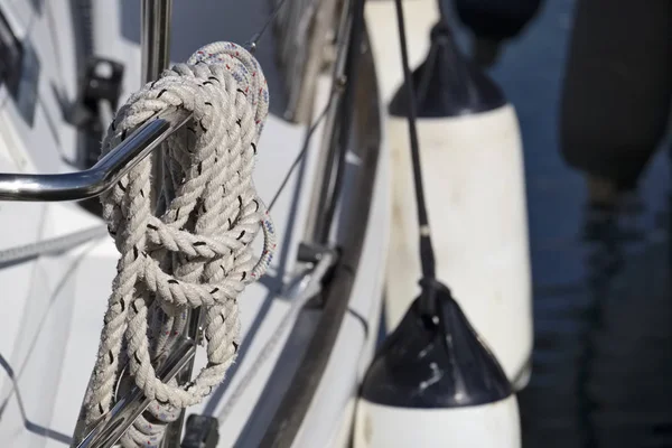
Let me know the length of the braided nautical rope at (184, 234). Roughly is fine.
Roughly 35 cm.
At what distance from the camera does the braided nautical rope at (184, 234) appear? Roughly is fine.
It's roughly 135 cm from the lens.
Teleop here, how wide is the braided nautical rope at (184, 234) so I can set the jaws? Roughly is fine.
Around 15 cm, I'd say.
